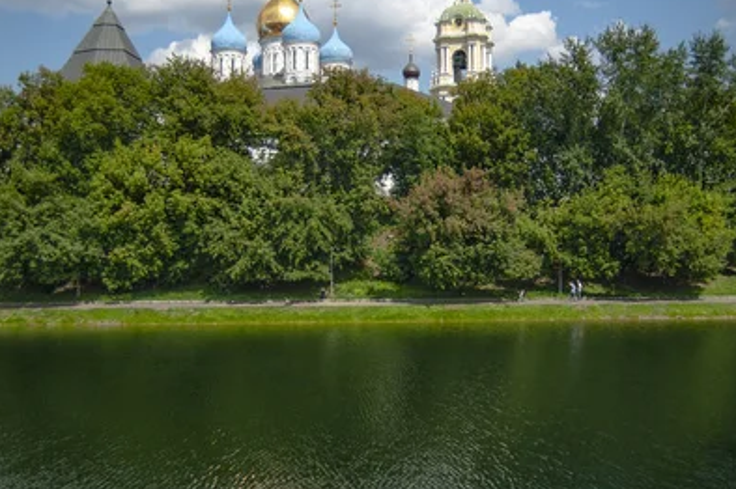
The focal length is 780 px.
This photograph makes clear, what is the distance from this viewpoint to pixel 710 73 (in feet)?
136

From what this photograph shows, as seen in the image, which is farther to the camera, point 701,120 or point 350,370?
point 701,120

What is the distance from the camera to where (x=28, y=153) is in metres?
42.9

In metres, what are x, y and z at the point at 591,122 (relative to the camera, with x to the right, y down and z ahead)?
(12.36, -6.78, 42.20)

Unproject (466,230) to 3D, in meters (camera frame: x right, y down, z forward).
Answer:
(4.68, -0.68, 36.74)

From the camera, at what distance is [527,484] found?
1600 centimetres

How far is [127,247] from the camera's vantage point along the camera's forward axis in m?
38.1

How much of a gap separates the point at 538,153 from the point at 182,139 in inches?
761

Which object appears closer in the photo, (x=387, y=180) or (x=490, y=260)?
(x=490, y=260)

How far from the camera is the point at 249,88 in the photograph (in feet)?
140

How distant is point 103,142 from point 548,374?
91.7 ft

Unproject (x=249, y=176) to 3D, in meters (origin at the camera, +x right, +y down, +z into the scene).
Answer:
(-5.97, -3.46, 39.47)

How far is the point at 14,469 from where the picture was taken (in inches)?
706

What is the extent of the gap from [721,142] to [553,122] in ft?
29.4

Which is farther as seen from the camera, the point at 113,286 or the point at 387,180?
the point at 387,180

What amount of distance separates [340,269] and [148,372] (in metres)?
16.0

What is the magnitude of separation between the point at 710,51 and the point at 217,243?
28.2m

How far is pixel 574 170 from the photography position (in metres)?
41.2

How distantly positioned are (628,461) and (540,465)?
1.96 metres

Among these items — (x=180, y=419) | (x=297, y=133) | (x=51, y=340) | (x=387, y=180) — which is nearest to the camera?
(x=180, y=419)

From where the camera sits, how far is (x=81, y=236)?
39022mm

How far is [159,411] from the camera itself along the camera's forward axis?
21947 mm

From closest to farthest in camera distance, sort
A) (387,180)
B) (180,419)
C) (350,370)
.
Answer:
(180,419) → (350,370) → (387,180)
